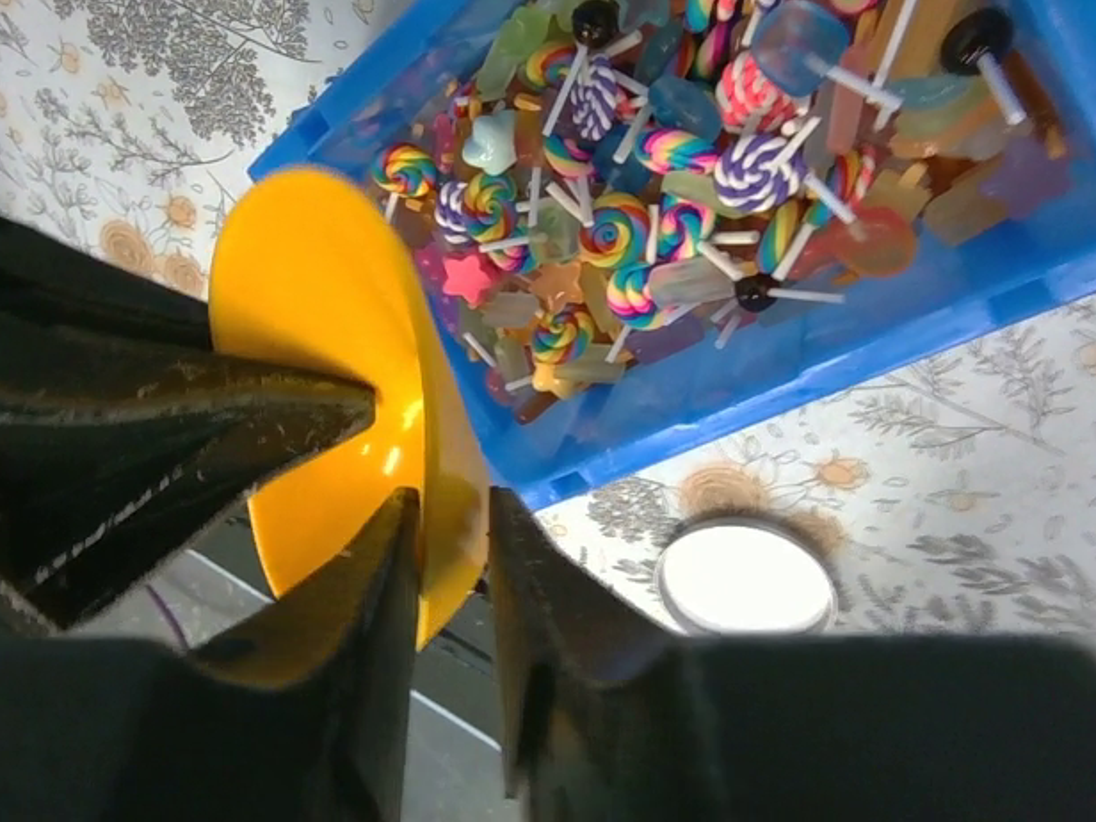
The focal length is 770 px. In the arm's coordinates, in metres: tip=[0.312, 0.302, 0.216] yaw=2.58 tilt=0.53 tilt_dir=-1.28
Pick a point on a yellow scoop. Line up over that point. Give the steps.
Yellow scoop: pixel (315, 296)
Where the gripper would land: (623, 261)
Offset right in the image: about -0.030 m
Offset up in the image: about 0.036 m (measured parallel to the ground, though from here the point appears below the landing spot)
Image right, in the arm's axes = (cos(yaw), sin(yaw)) = (cos(2.58), sin(2.58)) = (-0.846, 0.533)
Image up, in the arm's axes = (-sin(yaw), cos(yaw)) = (-0.533, -0.846)
Move = offset right * image right + offset up * image up = -0.030 * (-0.846, 0.533) + 0.036 * (-0.533, -0.846) = (0.006, -0.046) m
New position = tip + move = (0.312, 0.302) + (0.006, -0.046) = (0.318, 0.256) m
Length of the move = sqrt(0.006^2 + (-0.046)^2) = 0.046 m
Already lined up (within 0.02 m)? 0.046 >= 0.02, so no
